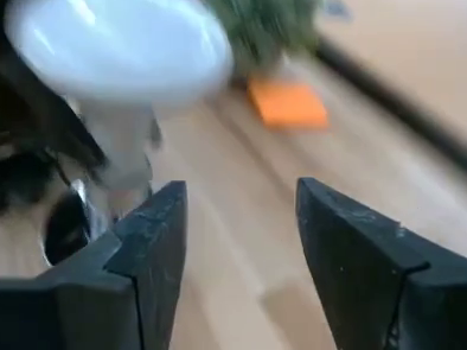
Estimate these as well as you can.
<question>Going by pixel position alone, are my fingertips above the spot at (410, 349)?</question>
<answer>yes</answer>
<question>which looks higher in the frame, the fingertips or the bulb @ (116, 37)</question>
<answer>the bulb @ (116, 37)</answer>
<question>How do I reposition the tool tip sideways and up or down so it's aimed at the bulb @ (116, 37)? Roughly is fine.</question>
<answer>left by 48 mm, up by 39 mm</answer>
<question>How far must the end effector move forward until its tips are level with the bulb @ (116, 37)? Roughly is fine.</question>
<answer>approx. 68 mm</answer>
